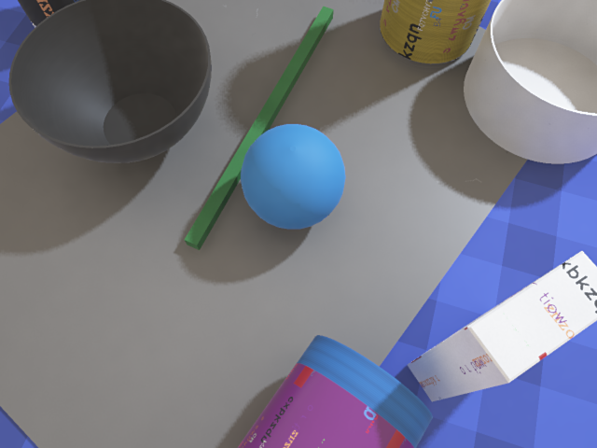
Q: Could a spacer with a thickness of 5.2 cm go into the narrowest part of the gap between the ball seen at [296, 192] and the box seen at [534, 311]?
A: Yes.
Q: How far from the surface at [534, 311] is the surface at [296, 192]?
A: 11.7 cm.
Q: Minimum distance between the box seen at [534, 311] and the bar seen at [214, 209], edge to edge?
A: 13.0 cm.
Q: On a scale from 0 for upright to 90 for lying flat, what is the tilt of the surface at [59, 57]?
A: 22°.
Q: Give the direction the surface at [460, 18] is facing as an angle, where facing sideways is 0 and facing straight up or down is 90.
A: 0°.
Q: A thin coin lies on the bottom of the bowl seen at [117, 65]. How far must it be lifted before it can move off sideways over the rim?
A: 5.2 cm.
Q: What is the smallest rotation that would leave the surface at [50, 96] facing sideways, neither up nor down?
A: 29°.
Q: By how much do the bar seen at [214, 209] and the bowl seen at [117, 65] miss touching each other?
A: 3.0 cm.
